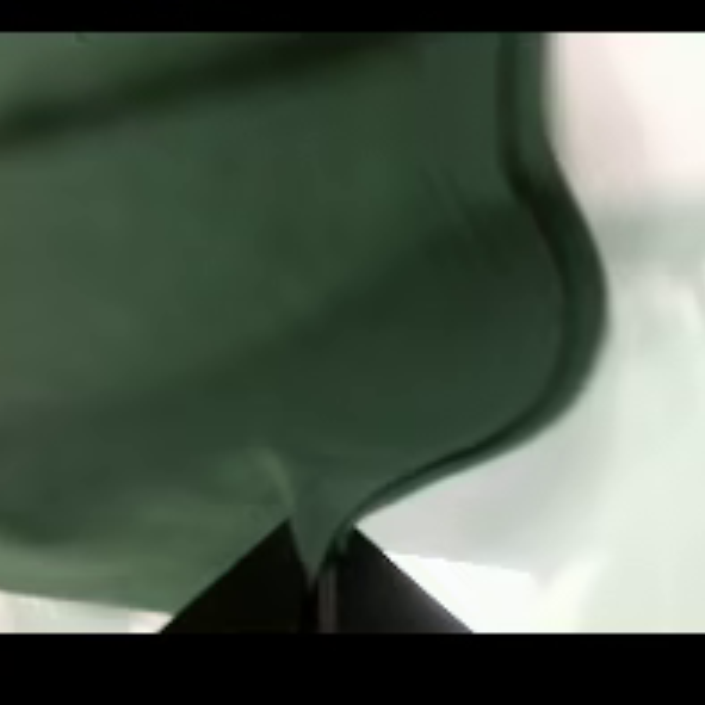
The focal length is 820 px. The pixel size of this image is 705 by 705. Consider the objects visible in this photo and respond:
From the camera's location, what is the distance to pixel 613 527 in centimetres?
20.5

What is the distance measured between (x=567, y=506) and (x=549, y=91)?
3.98 inches

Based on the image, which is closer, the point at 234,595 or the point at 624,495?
the point at 234,595

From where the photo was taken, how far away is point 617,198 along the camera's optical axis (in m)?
0.176

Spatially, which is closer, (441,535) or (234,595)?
(234,595)

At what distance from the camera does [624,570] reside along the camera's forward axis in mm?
207

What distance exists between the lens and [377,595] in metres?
0.144

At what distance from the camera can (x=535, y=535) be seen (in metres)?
0.220

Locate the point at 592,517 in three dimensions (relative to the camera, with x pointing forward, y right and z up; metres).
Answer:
(0.208, 0.060, -0.041)

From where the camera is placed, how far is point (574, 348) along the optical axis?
19.4 cm

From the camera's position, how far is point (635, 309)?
0.182 metres

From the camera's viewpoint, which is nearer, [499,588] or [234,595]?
[234,595]

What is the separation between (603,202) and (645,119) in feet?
0.060

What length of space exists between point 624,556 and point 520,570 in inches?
1.19

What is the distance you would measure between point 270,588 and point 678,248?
10.6 cm

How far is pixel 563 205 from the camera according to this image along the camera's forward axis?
183 millimetres

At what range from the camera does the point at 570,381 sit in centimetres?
19.8

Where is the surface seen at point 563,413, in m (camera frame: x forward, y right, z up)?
(0.202, 0.051, -0.015)

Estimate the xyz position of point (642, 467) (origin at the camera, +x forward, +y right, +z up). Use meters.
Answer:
(0.195, 0.067, -0.027)

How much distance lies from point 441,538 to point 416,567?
1.7 centimetres

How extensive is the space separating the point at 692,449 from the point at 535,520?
0.158 ft
